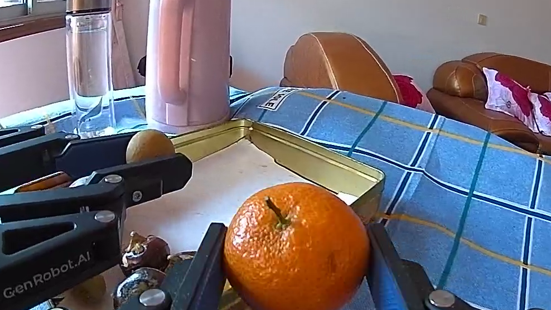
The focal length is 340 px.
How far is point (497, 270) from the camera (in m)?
0.26
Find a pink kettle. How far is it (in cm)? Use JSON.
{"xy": [189, 22], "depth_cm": 41.7}
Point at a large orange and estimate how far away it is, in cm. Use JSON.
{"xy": [297, 248], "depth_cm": 9.2}
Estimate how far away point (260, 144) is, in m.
0.42
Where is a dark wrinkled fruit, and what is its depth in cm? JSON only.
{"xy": [145, 279], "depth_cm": 17.9}
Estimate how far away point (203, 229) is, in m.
0.28
